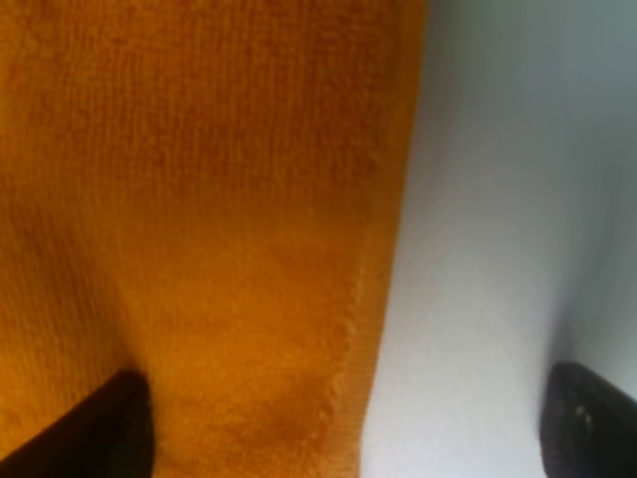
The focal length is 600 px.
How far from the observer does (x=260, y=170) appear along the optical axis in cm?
10.7

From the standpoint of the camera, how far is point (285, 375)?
0.119m

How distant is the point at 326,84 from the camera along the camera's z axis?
0.334ft

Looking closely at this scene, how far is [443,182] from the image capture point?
10.9cm

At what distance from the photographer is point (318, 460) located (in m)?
0.124

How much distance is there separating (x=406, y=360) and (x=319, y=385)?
0.058ft

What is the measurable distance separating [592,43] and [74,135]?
0.090 metres

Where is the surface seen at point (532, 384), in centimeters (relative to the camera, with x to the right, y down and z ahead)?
(4.2, 2.9, 11.8)

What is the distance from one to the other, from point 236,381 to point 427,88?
6.7 centimetres

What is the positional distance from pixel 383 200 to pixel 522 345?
3.9 cm

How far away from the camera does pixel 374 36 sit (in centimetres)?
10.0

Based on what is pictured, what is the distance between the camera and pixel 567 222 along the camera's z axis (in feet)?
0.361

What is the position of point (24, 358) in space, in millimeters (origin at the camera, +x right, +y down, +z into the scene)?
(-57, 24, 120)

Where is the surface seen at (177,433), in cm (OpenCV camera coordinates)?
(-2.8, 4.0, 12.3)

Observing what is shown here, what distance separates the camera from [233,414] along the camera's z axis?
122 millimetres

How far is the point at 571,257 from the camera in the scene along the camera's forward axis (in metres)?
0.112

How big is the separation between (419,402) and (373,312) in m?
0.021

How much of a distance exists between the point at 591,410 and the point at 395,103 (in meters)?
0.058
